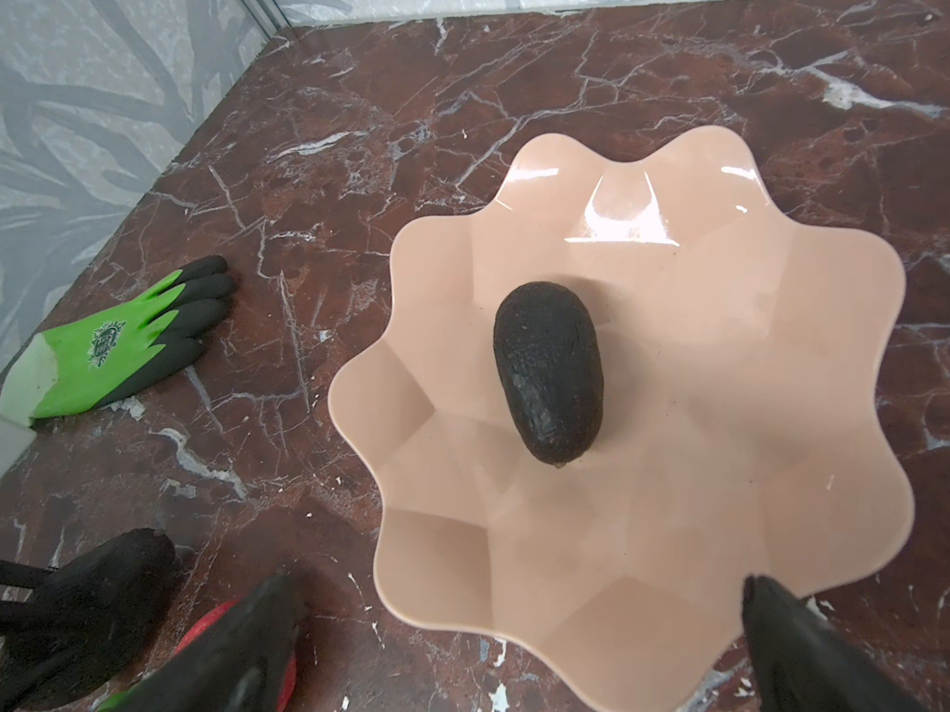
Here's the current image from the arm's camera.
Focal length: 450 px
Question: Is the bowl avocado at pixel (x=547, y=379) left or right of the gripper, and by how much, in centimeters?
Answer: right: 1.9

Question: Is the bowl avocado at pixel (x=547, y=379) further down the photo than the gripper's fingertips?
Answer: no

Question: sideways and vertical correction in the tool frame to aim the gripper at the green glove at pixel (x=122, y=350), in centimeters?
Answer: left: 32.9 / down: 9.6

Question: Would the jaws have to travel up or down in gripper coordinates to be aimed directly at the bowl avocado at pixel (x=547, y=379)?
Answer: down

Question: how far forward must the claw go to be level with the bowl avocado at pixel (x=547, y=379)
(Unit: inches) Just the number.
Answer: 4.8

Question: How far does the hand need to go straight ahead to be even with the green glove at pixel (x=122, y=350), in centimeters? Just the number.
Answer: 28.2

